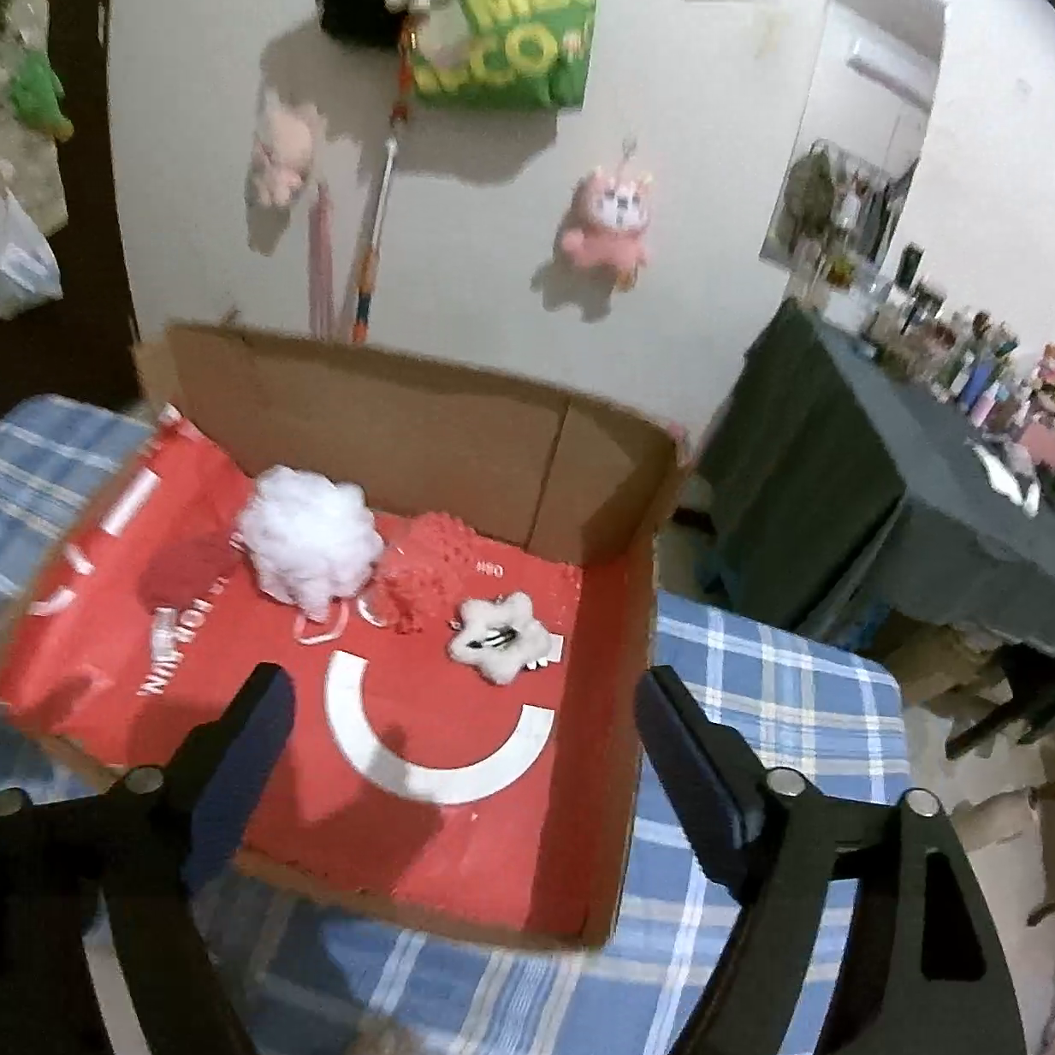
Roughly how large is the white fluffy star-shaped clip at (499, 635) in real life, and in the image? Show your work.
Physical size ~ 5.7 cm
Endpoints: (453, 660), (534, 617)
Size in the image = sqrt((534 - 453)**2 + (660 - 617)**2) = 92 px
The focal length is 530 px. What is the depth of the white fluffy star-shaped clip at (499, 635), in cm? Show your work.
Distance from the camera = focal length * physical size / size in the image = 530 * 5.7 / 92 = 32.8 cm
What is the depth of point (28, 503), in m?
0.366
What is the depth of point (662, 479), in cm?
30.0
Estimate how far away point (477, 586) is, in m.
0.364
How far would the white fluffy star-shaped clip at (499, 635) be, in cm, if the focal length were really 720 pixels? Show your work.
Distance from the camera = focal length * physical size / size in the image = 720 * 5.7 / 92 = 44.6 cm
